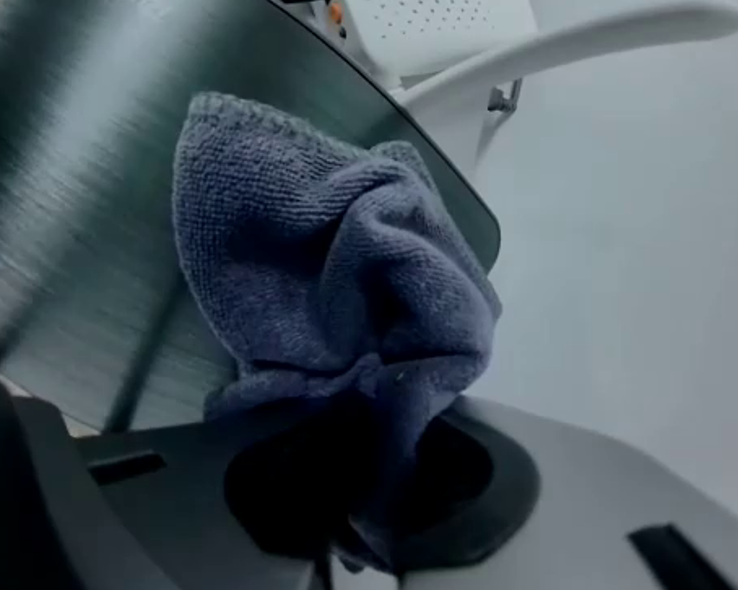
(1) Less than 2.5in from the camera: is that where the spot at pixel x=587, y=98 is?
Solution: no
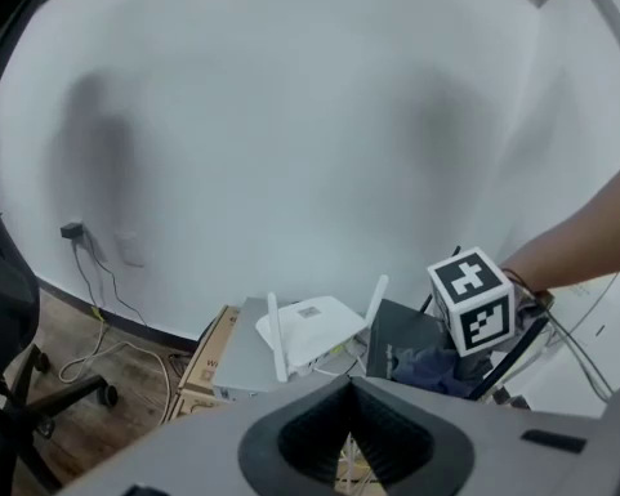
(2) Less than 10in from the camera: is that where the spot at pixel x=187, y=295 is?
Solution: no
